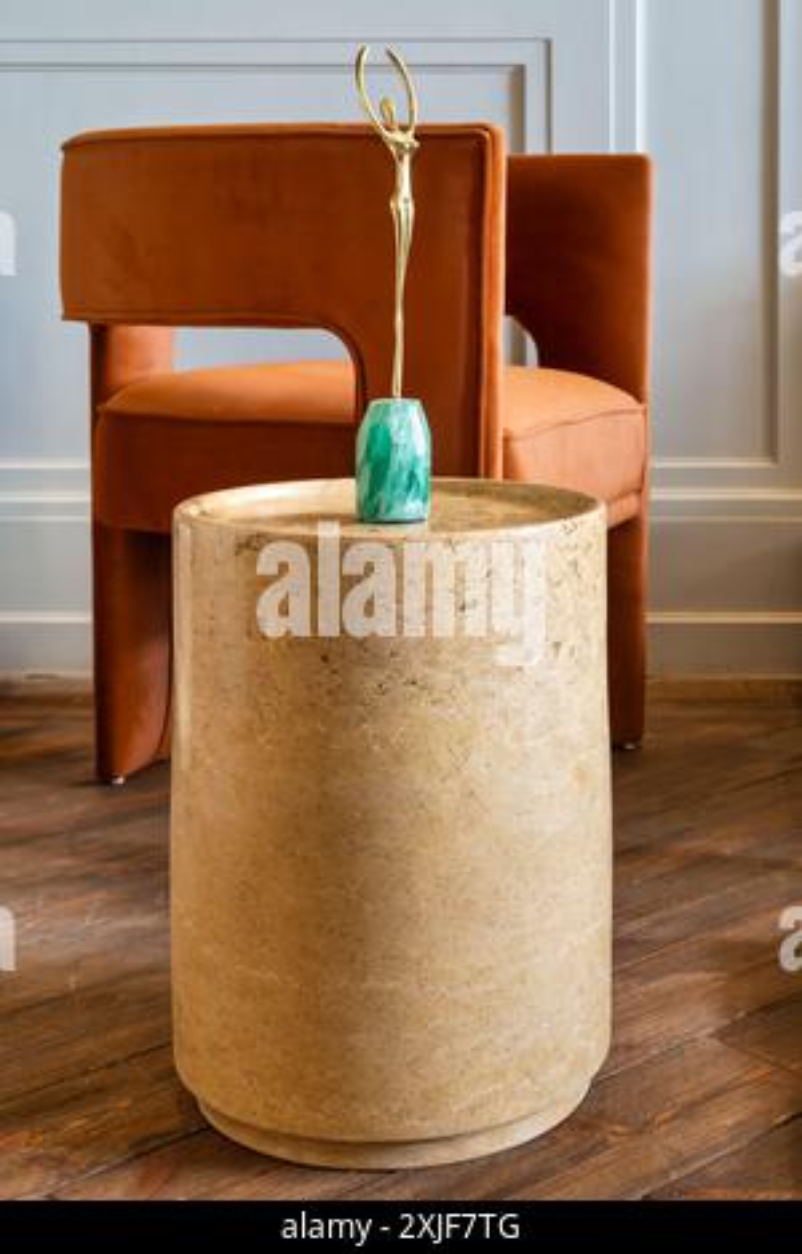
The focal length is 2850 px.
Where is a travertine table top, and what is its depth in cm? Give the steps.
Location: (338, 506)
Edges: (177, 512), (600, 506)
Apparent size = √((600 − 177)² + (512 − 506)²) = 423 px
Actual size ≈ 36.7 cm
Distance = focal length × actual size / apparent size = 2850 × 36.7 / 423 = 247.3 cm
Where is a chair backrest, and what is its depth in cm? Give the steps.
Location: (303, 249)
Edges: (62, 185), (501, 308)
Apparent size = √((501 − 62)² + (308 − 185)²) = 456 px
Actual size ≈ 46.9 cm
Distance = focal length × actual size / apparent size = 2850 × 46.9 / 456 = 293.1 cm
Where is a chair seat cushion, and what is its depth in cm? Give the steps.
Location: (319, 437)
Edges: (94, 442), (645, 431)
Apparent size = √((645 − 94)² + (442 − 431)²) = 551 px
Actual size ≈ 61.2 cm
Distance = focal length × actual size / apparent size = 2850 × 61.2 / 551 = 316.6 cm
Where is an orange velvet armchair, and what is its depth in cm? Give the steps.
Location: (340, 282)
Edges: (94, 405), (645, 282)
Apparent size = √((645 − 94)² + (405 − 282)²) = 565 px
Actual size ≈ 61.1 cm
Distance = focal length × actual size / apparent size = 2850 × 61.1 / 565 = 308.2 cm
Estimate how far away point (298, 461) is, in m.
3.057
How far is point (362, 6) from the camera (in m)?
3.854
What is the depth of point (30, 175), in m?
3.881
